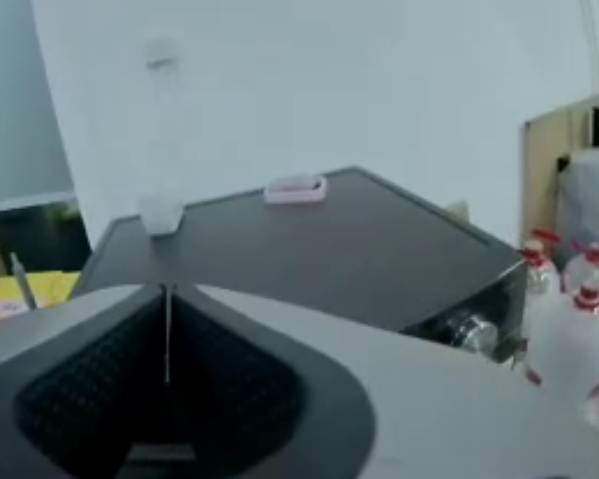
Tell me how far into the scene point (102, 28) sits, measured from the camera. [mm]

Approximately 752 millimeters.

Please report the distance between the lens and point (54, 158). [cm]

Approximately 112.8 centimeters.

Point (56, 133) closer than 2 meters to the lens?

Yep.

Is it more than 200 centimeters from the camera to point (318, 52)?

Nope.

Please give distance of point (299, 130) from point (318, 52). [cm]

Approximately 24.8 centimeters.

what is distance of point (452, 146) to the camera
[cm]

Approximately 125.3 centimeters.

